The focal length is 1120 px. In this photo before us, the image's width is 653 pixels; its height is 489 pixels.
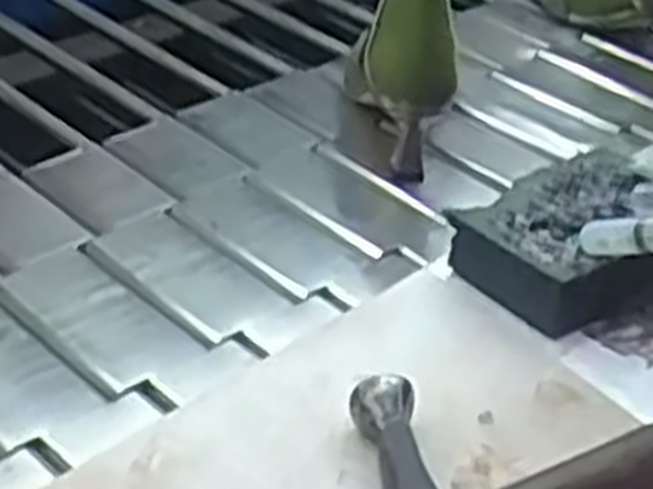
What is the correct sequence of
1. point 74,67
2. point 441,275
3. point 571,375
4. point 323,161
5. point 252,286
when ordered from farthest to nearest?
point 74,67 → point 323,161 → point 252,286 → point 441,275 → point 571,375

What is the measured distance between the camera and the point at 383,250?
682 mm

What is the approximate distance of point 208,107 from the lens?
2.741ft

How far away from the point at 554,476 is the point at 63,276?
33.4 cm

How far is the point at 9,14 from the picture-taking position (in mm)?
958

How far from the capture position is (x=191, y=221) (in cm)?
70.6

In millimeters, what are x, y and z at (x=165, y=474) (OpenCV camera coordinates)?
(-65, 93, 451)

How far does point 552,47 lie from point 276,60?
0.24 metres

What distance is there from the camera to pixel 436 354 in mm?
517

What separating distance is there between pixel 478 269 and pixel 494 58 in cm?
42.2

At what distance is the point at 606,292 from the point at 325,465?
17.2 centimetres

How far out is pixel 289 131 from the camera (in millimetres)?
805

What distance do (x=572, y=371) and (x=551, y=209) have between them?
0.318 feet

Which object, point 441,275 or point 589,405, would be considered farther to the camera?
point 441,275

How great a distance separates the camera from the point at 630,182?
0.59m

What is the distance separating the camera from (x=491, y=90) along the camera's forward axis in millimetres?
876

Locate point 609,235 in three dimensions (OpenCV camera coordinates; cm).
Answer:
(13.2, -0.4, 51.5)

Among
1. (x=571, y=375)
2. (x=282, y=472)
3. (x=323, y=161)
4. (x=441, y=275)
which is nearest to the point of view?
(x=282, y=472)

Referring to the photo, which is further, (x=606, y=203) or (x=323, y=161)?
(x=323, y=161)

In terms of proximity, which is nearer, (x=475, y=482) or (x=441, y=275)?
(x=475, y=482)

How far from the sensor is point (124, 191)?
0.74m

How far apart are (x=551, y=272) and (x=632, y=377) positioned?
0.06 metres

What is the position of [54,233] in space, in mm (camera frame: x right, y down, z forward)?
(-164, -6, 687)
